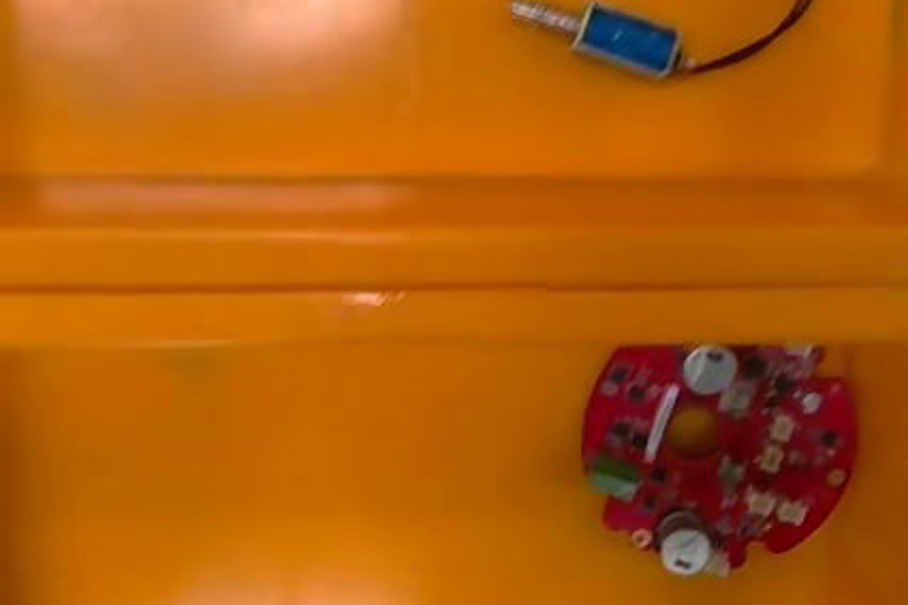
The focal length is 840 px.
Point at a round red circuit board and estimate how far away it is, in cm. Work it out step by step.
Location: (768, 445)
Edge pixels: (584, 459), (853, 459)
Span in pixels = 853 − 584 = 269 px
Physical span ≈ 9.0 cm
Depth = focal length × physical span / span in pixels = 840 × 9.0 / 269 = 28.1 cm
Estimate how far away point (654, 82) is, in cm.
26.6
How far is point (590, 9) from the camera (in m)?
0.249
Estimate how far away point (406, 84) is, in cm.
26.4
